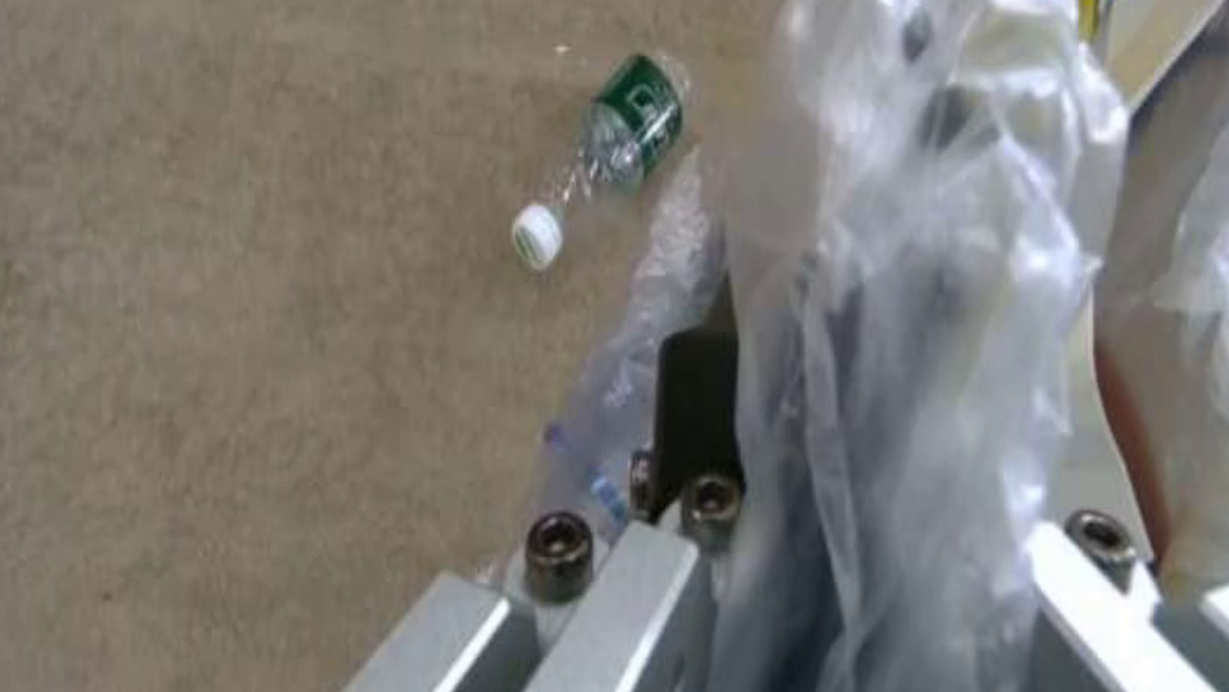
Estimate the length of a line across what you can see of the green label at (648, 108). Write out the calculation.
Actual size ~ 4.5 cm
Edge pixels: (625, 125), (675, 90)
Apparent size = sqrt((675 - 625)**2 + (125 - 90)**2) = 61 px
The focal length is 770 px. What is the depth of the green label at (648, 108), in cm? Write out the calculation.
Distance from the camera = focal length * actual size / apparent size = 770 * 4.5 / 61 = 56.8 cm
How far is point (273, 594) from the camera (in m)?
0.408
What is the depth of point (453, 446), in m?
0.468
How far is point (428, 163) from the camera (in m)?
0.520
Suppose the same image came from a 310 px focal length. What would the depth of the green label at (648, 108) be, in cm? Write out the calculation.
Distance from the camera = focal length * actual size / apparent size = 310 * 4.5 / 61 = 22.9 cm
